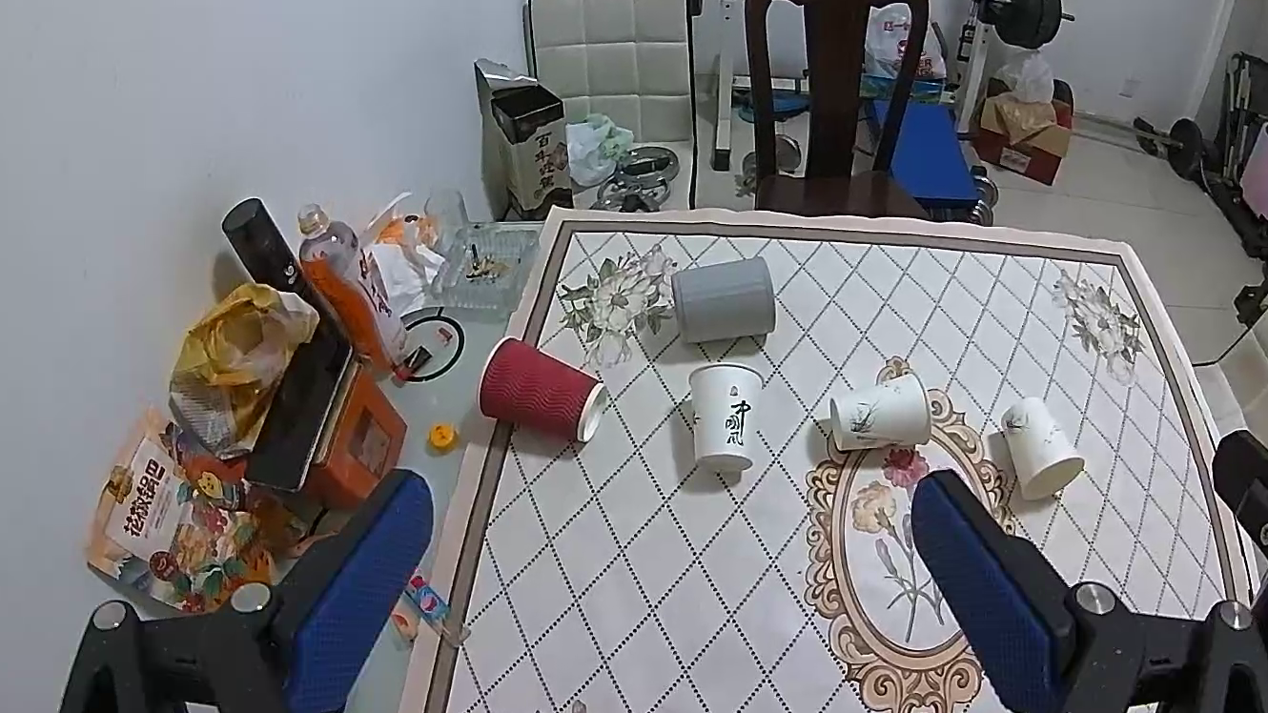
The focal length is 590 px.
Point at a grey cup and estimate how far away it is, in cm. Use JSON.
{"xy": [723, 299], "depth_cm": 60.9}
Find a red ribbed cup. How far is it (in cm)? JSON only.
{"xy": [537, 390], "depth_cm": 55.0}
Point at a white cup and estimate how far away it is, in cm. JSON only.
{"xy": [880, 413], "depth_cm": 52.1}
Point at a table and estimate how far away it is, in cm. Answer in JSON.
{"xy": [624, 609], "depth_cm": 46.6}
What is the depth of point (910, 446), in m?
0.556
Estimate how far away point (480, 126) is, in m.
1.165
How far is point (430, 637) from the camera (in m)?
0.444
